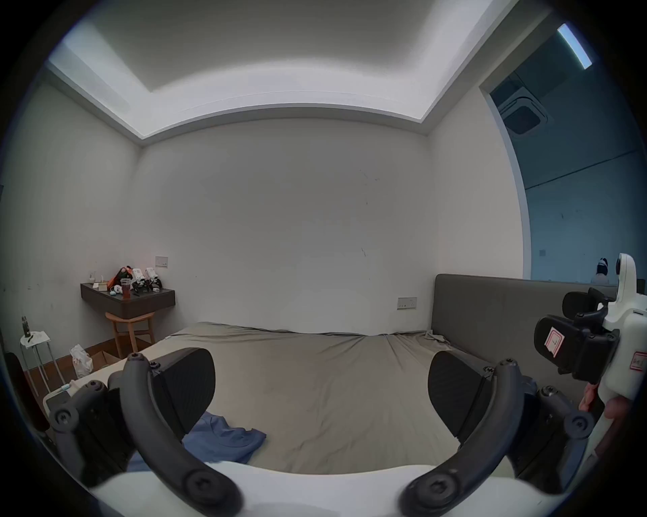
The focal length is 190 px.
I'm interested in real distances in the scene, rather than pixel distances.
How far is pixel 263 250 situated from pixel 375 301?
0.94 m

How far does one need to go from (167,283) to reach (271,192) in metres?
1.25

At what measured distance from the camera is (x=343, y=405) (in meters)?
0.60

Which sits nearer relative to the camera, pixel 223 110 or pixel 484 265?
pixel 484 265

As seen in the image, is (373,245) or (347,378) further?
(373,245)

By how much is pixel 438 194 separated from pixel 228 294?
196.6 cm

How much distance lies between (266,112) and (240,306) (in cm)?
168.8

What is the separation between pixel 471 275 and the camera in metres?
1.01

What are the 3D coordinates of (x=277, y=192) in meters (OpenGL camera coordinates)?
(-0.361, 0.522, -1.413)

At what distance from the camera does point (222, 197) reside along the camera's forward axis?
1393mm

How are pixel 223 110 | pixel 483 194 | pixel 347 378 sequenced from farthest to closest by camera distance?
1. pixel 223 110
2. pixel 483 194
3. pixel 347 378

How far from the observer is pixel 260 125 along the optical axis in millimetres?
1421

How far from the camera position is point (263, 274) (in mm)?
1394

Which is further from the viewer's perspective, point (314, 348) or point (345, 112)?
point (345, 112)

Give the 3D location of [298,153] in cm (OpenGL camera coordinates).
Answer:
(-21.0, 87.5, -142.7)

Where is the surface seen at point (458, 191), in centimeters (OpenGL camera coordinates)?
(103.1, 52.3, -117.6)

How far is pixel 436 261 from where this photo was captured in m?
1.45

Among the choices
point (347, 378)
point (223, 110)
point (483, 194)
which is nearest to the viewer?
point (347, 378)

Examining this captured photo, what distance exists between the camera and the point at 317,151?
1.43m

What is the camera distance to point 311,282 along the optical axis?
1.41 metres

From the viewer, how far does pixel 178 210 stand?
1.37 meters

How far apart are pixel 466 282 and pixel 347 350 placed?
90.3 centimetres

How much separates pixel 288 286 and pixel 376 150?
1.35 meters
